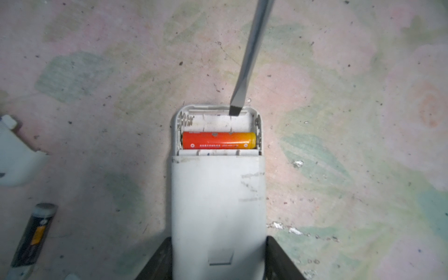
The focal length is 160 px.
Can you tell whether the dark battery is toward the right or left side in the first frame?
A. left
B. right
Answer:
A.
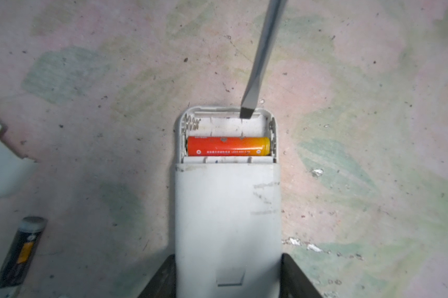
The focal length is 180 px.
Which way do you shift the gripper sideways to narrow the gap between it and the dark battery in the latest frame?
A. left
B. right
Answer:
A.
